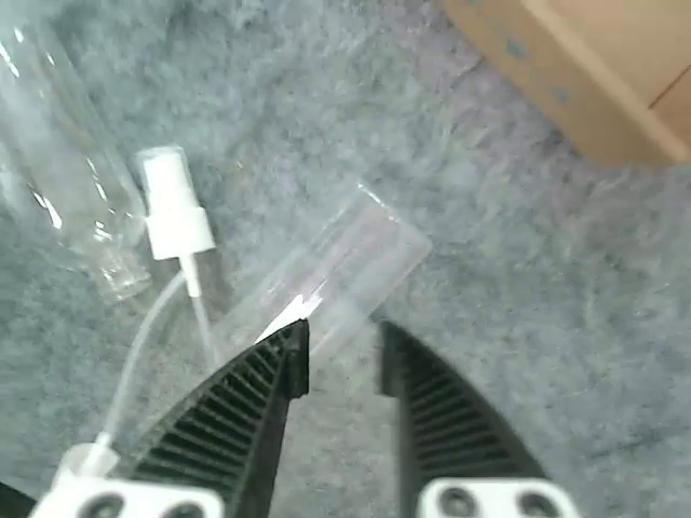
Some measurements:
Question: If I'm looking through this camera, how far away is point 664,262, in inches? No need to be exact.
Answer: 9 in.

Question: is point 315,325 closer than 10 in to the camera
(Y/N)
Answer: Y

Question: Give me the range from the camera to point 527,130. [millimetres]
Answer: The camera is 207 mm from point 527,130.

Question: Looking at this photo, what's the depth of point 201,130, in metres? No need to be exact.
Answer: Estimated at 0.20 m.

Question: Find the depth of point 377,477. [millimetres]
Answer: Close to 222 mm.

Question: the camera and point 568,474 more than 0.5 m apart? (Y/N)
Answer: N

